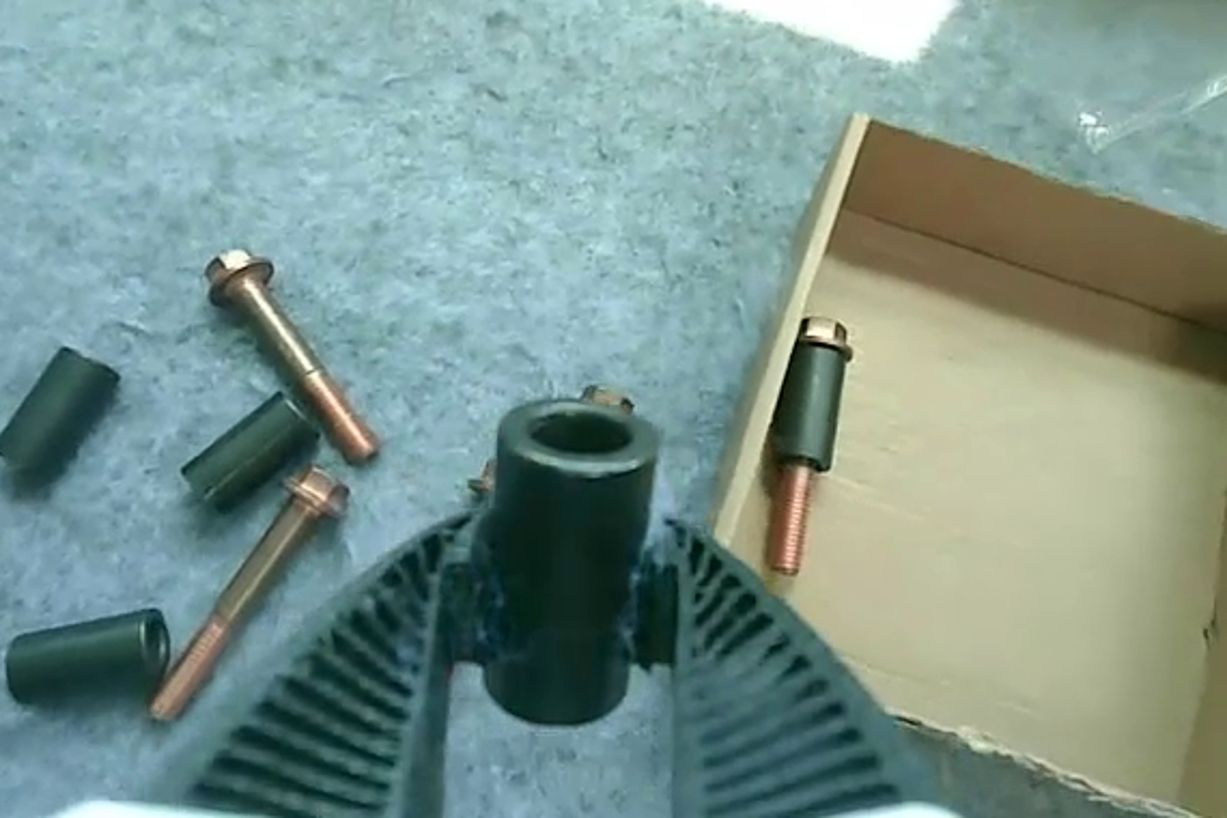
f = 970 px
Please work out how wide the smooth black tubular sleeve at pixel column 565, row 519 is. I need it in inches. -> 0.7 inches
